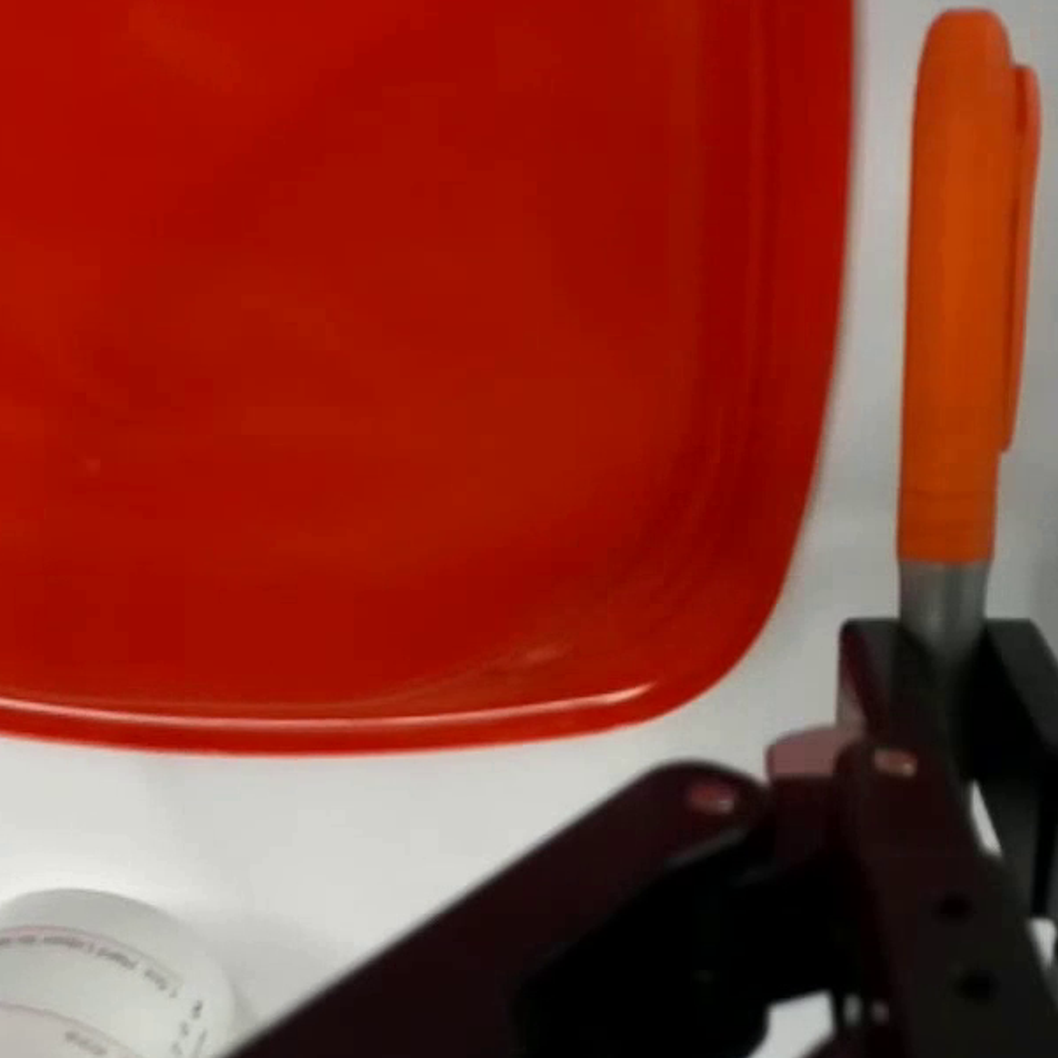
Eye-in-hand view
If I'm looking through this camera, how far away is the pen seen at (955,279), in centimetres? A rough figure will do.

Roughly 15 centimetres from the viewpoint.

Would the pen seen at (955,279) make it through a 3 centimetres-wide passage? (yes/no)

Yes.

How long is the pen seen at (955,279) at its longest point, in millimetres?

Looks like 79 millimetres.

